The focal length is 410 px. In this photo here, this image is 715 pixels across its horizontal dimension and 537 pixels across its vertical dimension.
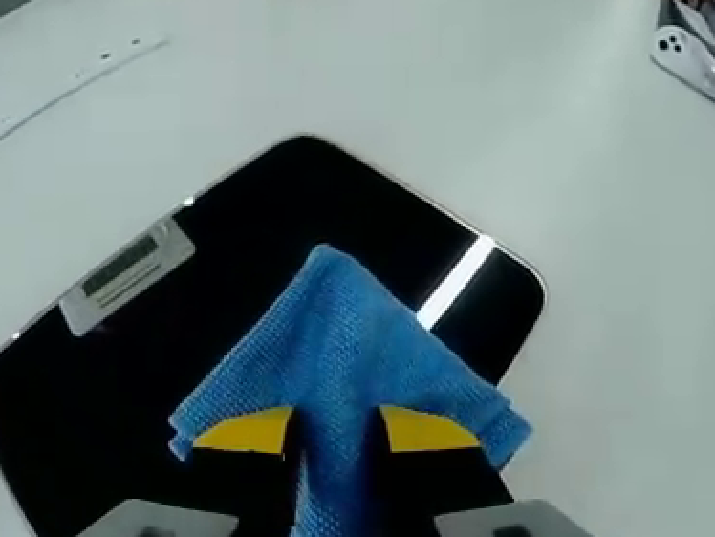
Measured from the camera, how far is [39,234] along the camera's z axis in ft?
0.57

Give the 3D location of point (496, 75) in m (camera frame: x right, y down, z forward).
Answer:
(0.114, -0.150, 0.283)

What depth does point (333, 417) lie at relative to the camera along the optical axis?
4.63 inches

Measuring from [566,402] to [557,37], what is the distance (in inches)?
15.65

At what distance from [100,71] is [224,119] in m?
0.17

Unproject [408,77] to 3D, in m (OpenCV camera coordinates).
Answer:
(0.039, -0.138, 0.270)

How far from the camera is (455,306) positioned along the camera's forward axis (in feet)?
0.53

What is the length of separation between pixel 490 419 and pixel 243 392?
0.08 meters

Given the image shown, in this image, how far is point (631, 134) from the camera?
0.26 metres

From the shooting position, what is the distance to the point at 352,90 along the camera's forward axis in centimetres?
25.4

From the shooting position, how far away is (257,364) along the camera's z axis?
0.12 m

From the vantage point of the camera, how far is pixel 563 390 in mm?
148

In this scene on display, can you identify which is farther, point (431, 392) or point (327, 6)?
point (327, 6)

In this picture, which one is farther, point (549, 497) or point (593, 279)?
point (593, 279)

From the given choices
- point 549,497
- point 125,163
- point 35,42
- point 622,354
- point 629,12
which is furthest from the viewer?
point 629,12

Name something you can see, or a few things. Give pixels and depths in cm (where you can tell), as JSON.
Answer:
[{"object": "mirror", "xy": [148, 365]}, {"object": "blue cleaning cloth", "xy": [343, 373], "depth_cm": 12.4}]

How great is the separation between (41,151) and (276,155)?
181 mm

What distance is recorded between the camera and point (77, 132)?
0.736 feet
